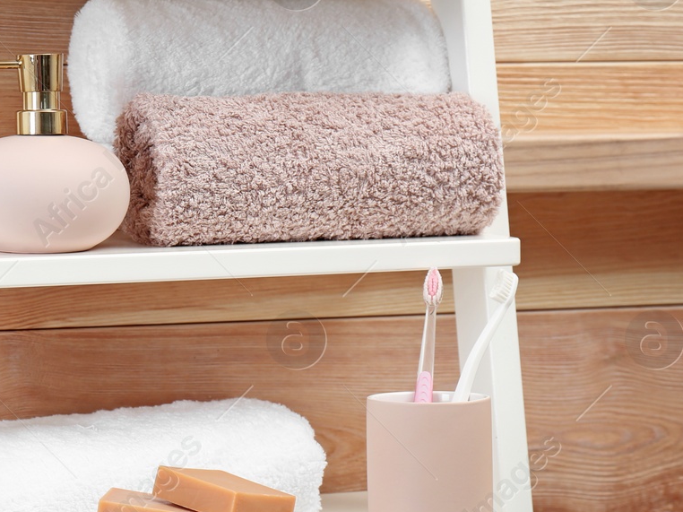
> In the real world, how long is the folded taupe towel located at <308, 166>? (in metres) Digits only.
0.25
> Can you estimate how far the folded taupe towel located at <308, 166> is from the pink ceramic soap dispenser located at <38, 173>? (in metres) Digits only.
0.18
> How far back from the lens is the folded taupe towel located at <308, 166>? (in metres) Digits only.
1.35
